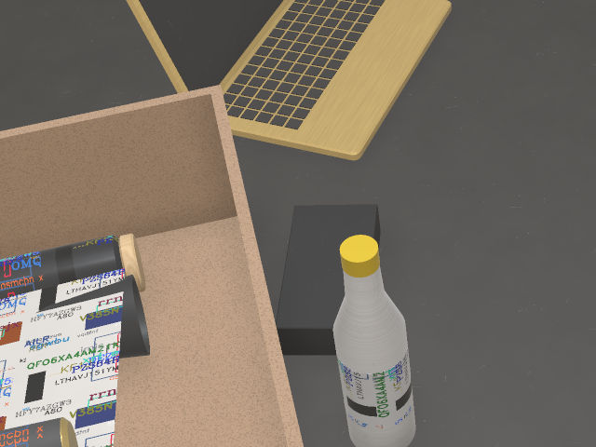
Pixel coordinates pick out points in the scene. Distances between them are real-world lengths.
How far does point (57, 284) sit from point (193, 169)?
0.183 metres

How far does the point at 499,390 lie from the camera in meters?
1.169

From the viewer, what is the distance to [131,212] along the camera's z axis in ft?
4.409

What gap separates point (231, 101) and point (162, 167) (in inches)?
8.60

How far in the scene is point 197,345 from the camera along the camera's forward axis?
4.097 feet

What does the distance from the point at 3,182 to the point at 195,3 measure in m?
0.338

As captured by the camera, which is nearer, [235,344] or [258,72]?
[235,344]

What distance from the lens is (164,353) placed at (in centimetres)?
124.7

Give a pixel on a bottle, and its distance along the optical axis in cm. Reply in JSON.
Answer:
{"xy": [372, 352], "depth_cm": 103.7}

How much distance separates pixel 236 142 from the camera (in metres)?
1.466

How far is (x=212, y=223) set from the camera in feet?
4.498

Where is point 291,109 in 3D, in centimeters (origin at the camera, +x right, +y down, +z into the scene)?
(-0.7, -13.1, 147.7)

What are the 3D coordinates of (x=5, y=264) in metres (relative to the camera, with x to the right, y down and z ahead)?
(-0.289, 0.040, 1.271)

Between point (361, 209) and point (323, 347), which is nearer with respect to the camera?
point (323, 347)

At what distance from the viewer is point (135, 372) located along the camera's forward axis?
48.58 inches

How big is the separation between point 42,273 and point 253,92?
37.6 centimetres

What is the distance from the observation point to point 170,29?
56.89 inches

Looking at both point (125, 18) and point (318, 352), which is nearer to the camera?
point (318, 352)
